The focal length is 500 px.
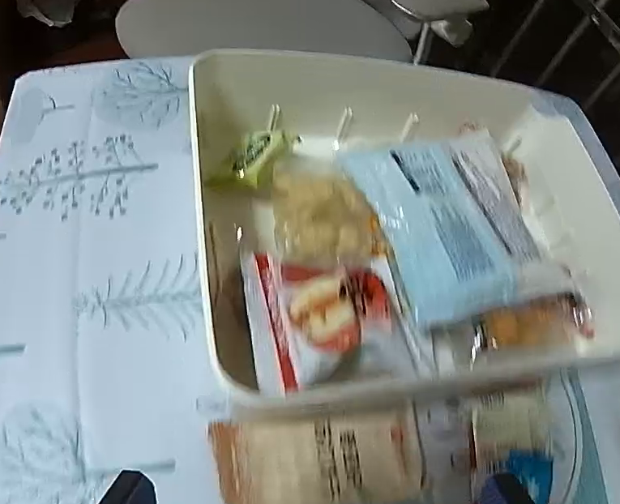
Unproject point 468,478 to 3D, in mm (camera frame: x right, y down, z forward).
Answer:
(108, 149, 300)

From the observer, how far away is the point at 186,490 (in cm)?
26.0

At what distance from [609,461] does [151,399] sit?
355 millimetres

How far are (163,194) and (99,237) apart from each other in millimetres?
58

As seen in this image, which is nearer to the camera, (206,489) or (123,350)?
(206,489)

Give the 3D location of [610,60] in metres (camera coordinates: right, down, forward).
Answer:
(0.489, -0.345, 0.684)

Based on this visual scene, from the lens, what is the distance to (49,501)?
23.7 cm

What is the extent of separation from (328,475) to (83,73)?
406 millimetres

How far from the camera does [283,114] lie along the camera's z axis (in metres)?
0.389

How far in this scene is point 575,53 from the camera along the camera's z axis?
75.5cm

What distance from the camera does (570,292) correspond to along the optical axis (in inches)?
13.69

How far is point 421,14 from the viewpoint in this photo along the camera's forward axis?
0.556 metres

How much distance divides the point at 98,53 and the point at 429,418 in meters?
1.436

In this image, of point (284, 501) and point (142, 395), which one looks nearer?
point (284, 501)

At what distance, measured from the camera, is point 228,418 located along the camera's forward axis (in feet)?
0.946

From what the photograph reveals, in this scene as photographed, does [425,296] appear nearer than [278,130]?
Yes

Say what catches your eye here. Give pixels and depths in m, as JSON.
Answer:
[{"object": "brown packet", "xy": [314, 465], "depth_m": 0.272}, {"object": "green sweet", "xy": [250, 153], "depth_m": 0.363}, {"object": "white tray", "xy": [225, 117], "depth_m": 0.377}, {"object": "small table", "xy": [71, 303], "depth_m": 0.305}, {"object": "light blue packet", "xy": [443, 222], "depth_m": 0.315}]

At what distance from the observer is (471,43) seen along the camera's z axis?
1037mm
